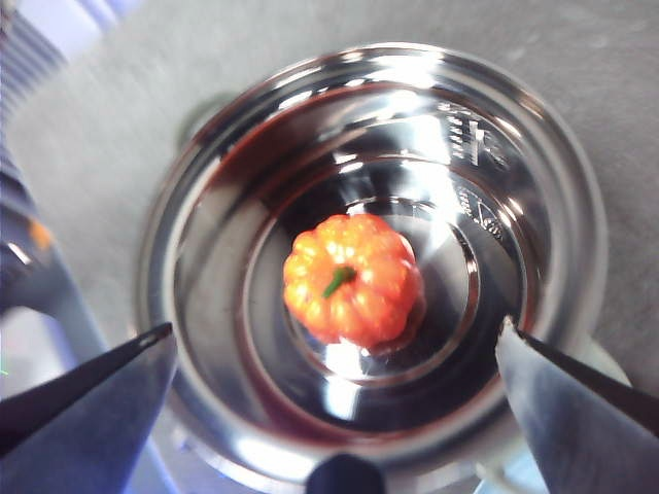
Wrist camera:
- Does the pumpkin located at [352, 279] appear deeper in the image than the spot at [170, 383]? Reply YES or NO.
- YES.
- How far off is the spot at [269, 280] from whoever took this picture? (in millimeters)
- Roughly 333 mm from the viewpoint.
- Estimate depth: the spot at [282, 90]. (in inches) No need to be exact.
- Somewhere near 11 in.
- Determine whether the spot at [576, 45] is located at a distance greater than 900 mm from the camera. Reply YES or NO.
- NO.
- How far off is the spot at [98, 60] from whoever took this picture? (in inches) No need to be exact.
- Its depth is about 24 in.
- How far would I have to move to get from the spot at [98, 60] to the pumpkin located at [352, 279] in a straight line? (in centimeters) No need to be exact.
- My estimate is 54 cm.
